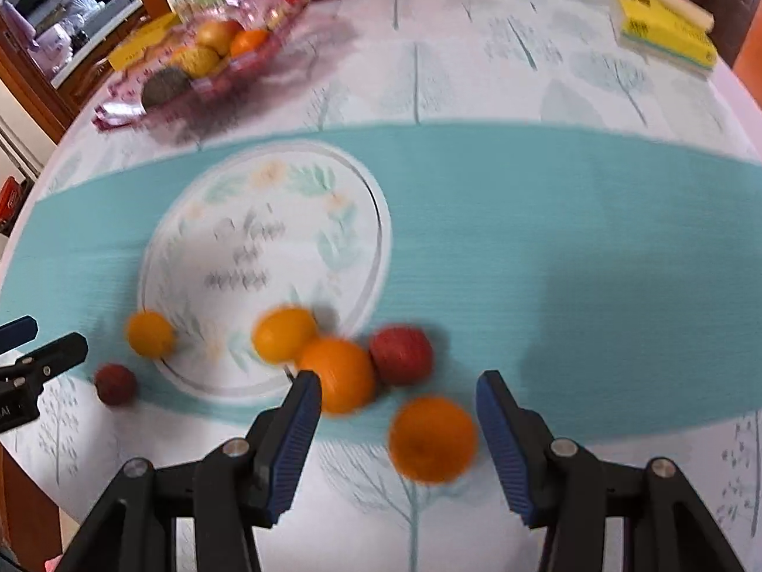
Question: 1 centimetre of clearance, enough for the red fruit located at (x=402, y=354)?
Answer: No

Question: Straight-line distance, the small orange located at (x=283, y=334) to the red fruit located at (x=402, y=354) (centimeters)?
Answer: 6.1 centimetres

